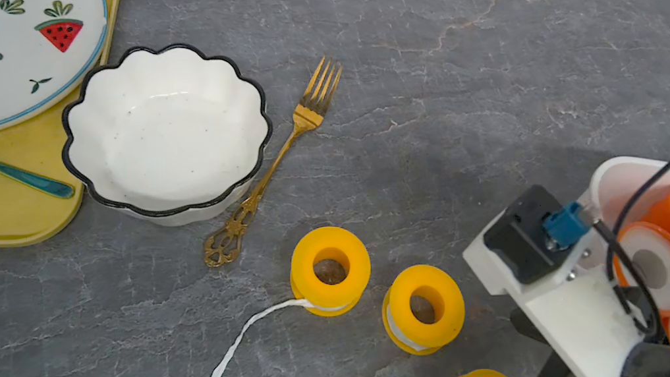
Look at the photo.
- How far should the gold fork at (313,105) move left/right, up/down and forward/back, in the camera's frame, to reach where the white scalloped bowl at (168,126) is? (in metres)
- left 0.112 meters, down 0.026 meters and back 0.049 meters
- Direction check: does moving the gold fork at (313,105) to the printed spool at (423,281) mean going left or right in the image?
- right
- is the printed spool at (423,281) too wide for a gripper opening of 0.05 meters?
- yes
